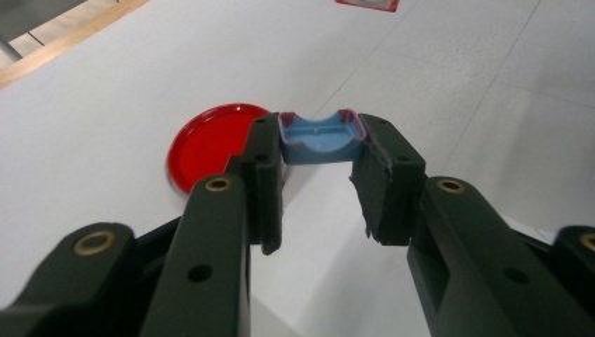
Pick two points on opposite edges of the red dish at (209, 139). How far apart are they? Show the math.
Real span ≈ 7.1 cm
Opposite edges: (174, 181), (246, 104)
Span in the image = √((246 − 174)² + (181 − 104)²) = 105 px
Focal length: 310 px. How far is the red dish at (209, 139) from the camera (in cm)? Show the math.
Distance = focal length × real span / span in the image = 310 × 7.1 / 105 = 21.0 cm
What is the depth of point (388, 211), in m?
0.085
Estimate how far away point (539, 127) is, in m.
0.188
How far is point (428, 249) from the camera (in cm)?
7.8
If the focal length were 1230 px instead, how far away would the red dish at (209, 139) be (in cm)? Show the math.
Distance = focal length × real span / span in the image = 1230 × 7.1 / 105 = 83.2 cm
